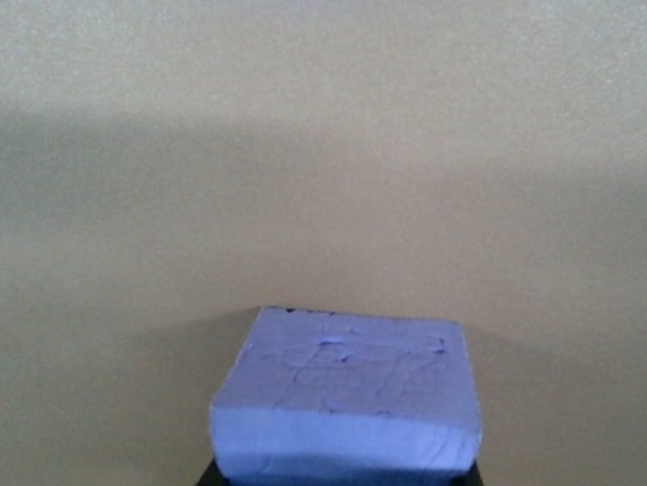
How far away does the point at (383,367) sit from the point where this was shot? 5.7in
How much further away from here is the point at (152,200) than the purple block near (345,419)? 2.1in
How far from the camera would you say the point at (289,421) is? 4.9in
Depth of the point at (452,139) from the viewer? 6.3in
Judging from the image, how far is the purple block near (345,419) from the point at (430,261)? 2.5in
